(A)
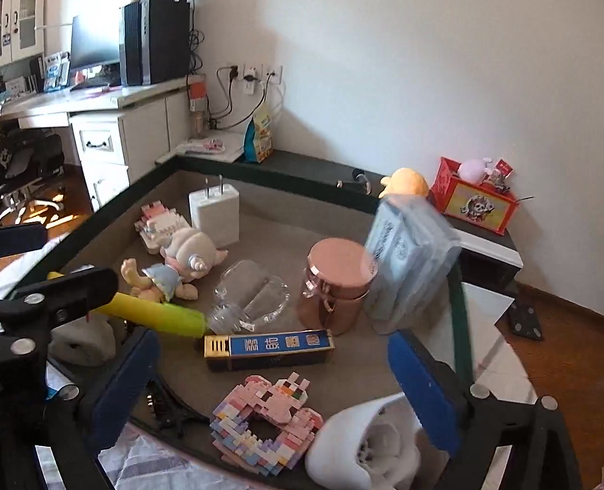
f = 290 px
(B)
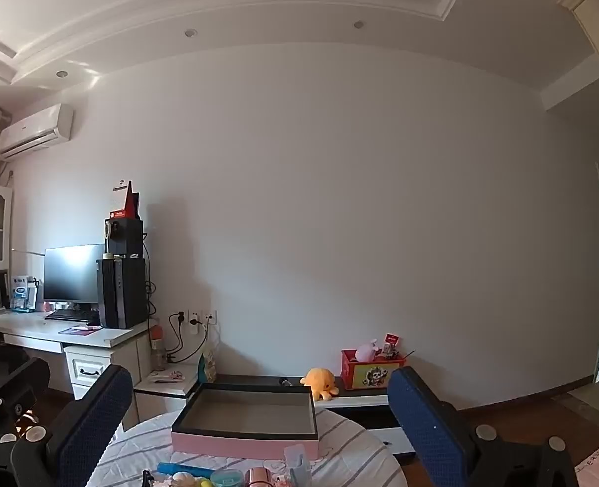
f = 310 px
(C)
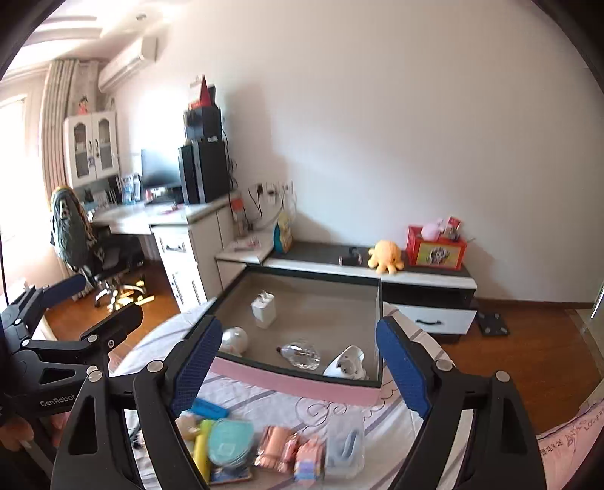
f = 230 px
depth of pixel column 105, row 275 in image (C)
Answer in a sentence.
The distance from the camera to pixel column 105, row 275 in image (C) is 132.3cm.
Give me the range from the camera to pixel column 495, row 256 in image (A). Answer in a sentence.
From where the picture was taken, pixel column 495, row 256 in image (A) is about 88.8cm away.
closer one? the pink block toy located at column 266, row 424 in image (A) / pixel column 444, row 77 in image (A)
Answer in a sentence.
The nearer to the camera, of the pink block toy located at column 266, row 424 in image (A) and pixel column 444, row 77 in image (A), is the pink block toy located at column 266, row 424 in image (A).
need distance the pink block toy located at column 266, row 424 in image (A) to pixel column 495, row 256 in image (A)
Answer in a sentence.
The distance from the pink block toy located at column 266, row 424 in image (A) to pixel column 495, row 256 in image (A) is 103.7cm.
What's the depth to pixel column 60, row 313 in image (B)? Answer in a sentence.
The distance between the lens and pixel column 60, row 313 in image (B) is 150.5cm.
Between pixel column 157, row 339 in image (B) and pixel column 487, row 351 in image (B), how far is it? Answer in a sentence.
Between pixel column 487, row 351 in image (B) and pixel column 157, row 339 in image (B), the distance is 212.8cm.
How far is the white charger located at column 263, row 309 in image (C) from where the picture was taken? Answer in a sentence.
The distance from the camera to the white charger located at column 263, row 309 in image (C) is 37.5cm.
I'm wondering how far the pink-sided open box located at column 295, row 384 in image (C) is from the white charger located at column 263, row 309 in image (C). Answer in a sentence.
The distance of the white charger located at column 263, row 309 in image (C) from the pink-sided open box located at column 295, row 384 in image (C) is about 14.5cm.
